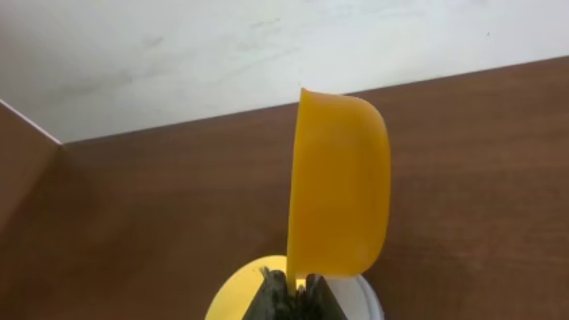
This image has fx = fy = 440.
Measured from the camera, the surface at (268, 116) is 68.6 cm away.
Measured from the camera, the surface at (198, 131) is 76.7 cm away.
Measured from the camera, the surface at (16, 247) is 85.6 cm away.
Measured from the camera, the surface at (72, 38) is 70.8 cm away.
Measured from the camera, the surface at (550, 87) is 45.0 cm away.
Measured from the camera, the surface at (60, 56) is 75.8 cm away.
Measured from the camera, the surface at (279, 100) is 67.7 cm away.
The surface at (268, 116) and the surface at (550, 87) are 38.8 cm apart.
